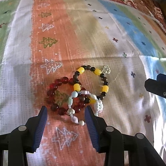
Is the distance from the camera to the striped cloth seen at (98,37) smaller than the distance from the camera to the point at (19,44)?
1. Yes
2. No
2. No
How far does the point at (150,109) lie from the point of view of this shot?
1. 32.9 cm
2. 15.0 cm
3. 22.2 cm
3. 22.2 cm
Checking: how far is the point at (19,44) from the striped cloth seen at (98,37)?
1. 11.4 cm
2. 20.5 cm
2. 20.5 cm
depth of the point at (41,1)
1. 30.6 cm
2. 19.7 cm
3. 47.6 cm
1. 30.6 cm
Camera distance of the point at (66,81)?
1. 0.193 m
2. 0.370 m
1. 0.193 m
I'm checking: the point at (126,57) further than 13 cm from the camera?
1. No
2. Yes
2. Yes
